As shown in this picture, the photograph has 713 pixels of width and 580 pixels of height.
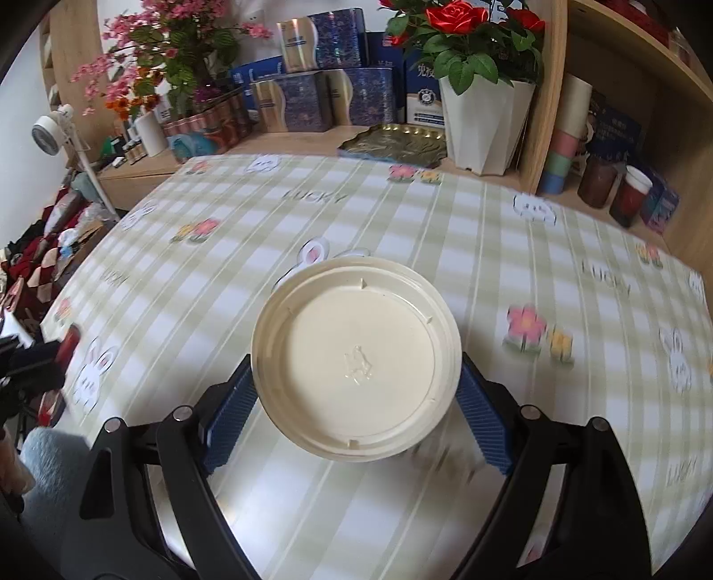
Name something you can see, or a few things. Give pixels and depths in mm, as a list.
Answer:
- checked tablecloth [401,214]: 322 mm
- cream plastic lid [357,366]: 118 mm

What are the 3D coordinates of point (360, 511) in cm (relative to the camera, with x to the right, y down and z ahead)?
(0.2, 14.9, 13.7)

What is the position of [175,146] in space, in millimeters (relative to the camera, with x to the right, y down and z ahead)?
(-532, -410, 598)

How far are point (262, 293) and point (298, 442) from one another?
18.7cm

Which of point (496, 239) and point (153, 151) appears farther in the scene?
point (153, 151)

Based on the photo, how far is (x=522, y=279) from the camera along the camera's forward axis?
0.248 meters

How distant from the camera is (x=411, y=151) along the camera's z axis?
505 mm

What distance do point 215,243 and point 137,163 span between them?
1070mm

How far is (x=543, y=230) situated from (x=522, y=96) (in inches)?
8.86

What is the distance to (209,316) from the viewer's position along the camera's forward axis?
0.808 ft

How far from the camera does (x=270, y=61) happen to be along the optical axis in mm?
590

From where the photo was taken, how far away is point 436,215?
0.319m

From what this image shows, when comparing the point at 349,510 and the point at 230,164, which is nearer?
the point at 349,510

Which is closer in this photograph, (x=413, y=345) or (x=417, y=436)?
(x=417, y=436)

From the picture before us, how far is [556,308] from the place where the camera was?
222mm

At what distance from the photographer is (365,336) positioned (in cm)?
12.7

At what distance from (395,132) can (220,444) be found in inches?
26.70

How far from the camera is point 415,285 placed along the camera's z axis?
0.131m
